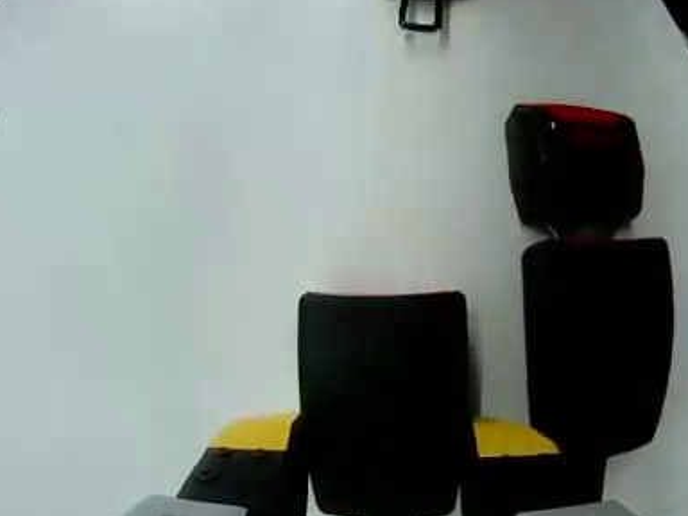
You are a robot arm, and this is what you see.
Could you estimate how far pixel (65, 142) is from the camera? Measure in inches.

7.4 in

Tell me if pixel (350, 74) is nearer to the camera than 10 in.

yes

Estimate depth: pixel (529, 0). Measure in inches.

6.2 in

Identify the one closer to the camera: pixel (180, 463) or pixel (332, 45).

pixel (180, 463)

